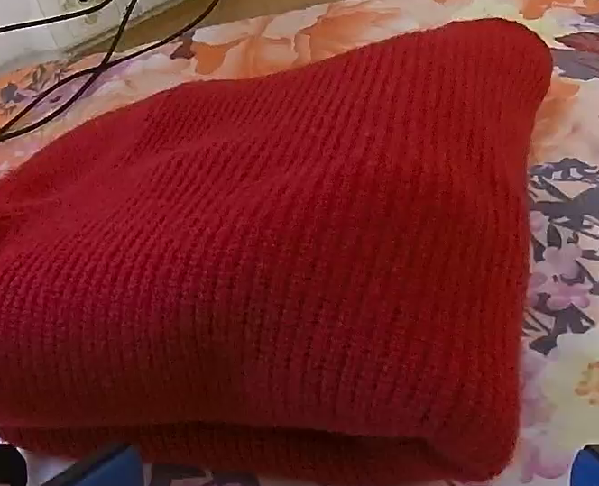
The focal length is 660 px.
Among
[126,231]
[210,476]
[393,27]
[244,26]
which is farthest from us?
[244,26]

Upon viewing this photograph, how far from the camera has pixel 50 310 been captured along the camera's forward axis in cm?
19.2

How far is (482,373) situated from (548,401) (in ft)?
0.224

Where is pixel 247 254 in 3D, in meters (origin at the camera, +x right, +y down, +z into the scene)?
(-0.014, 0.003, 0.182)

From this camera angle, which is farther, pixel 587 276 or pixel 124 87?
pixel 124 87

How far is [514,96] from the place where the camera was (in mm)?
284

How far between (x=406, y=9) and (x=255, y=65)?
4.75 inches

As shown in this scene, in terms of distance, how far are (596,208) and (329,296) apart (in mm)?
168

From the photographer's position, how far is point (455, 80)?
0.867 feet

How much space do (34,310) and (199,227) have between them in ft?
0.188

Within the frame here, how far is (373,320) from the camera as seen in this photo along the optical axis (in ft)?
0.569

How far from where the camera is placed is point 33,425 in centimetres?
21.0

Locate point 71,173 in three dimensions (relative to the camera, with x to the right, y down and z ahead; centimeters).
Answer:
(-9.7, -3.0, 27.5)

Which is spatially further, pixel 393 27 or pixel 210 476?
pixel 393 27

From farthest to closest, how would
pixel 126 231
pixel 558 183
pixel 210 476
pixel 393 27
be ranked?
pixel 393 27 > pixel 558 183 > pixel 210 476 > pixel 126 231

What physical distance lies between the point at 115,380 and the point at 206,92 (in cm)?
15.0

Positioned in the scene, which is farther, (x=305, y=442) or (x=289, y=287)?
(x=305, y=442)

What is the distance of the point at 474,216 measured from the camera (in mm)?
198

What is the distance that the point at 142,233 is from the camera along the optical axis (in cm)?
20.2

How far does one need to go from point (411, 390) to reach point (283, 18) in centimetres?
40.9

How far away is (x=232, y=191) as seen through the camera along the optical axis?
209mm

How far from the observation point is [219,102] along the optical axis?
28.3 centimetres

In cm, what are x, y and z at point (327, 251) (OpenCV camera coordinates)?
(0.8, 0.2, 18.1)
